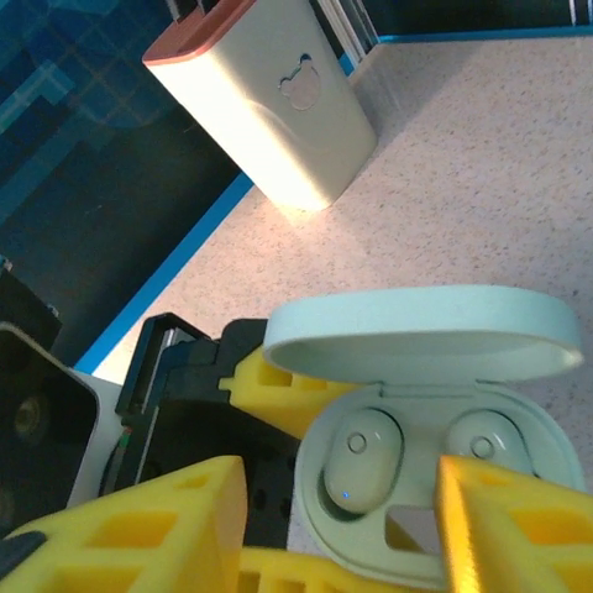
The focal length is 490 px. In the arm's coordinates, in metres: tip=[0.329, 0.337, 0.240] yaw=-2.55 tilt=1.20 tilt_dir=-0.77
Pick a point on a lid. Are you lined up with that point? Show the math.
Lid: pixel (423, 330)
Where the gripper would land if lowered vertically: (364, 496)
Gap right in the picture ≈ 0.027 m
Gap up in the picture ≈ 0.013 m
Picture right, in the arm's axes = (cos(yaw), sin(yaw)) = (cos(-2.55), sin(-2.55)) = (-0.830, -0.558)
Picture up, in the arm's axes = (-sin(yaw), cos(yaw)) = (0.558, -0.830)
Move = gap right × picture right + gap up × picture up = 0.027 × (-0.830, -0.558) + 0.013 × (0.558, -0.830) = (-0.015, -0.026) m
Target = tip + move = (0.329, 0.337) + (-0.015, -0.026) = (0.314, 0.311) m
Distance to move = √((-0.015)² + (-0.026)²) = 0.030 m
Lined up (within 0.02 m)? 0.030 ≥ 0.02, so no
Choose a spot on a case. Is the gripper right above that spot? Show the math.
Case: pixel (430, 493)
Where the gripper would land if lowered vertically: (364, 496)
Gap right in the picture ≈ 0.014 m
Gap up in the picture ≈ -0.001 m
Picture right, in the arm's axes = (cos(yaw), sin(yaw)) = (cos(-2.55), sin(-2.55)) = (-0.830, -0.558)
Picture up, in the arm's axes = (-sin(yaw), cos(yaw)) = (0.558, -0.830)
Move = gap right × picture right + gap up × picture up = 0.014 × (-0.830, -0.558) + (-0.001) × (0.558, -0.830) = (-0.012, -0.007) m
Target = tip + move = (0.329, 0.337) + (-0.012, -0.007) = (0.317, 0.330) m
Distance to move = √((-0.012)² + (-0.007)²) = 0.014 m
Lined up (within 0.02 m)? 0.014 < 0.02, so yes
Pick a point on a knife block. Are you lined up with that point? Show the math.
Knife block: pixel (263, 105)
Where the gripper would land if lowered vertically: (364, 496)
Gap right in the picture ≈ -0.115 m
Gap up in the picture ≈ 0.377 m
Picture right, in the arm's axes = (cos(yaw), sin(yaw)) = (cos(-2.55), sin(-2.55)) = (-0.830, -0.558)
Picture up, in the arm's axes = (-sin(yaw), cos(yaw)) = (0.558, -0.830)
Move = gap right × picture right + gap up × picture up = -0.115 × (-0.830, -0.558) + 0.377 × (0.558, -0.830) = (0.306, -0.249) m
Target = tip + move = (0.329, 0.337) + (0.306, -0.249) = (0.635, 0.088) m
Distance to move = √(0.306² + (-0.249)²) = 0.395 m
Lined up (within 0.02 m)? 0.395 ≥ 0.02, so no
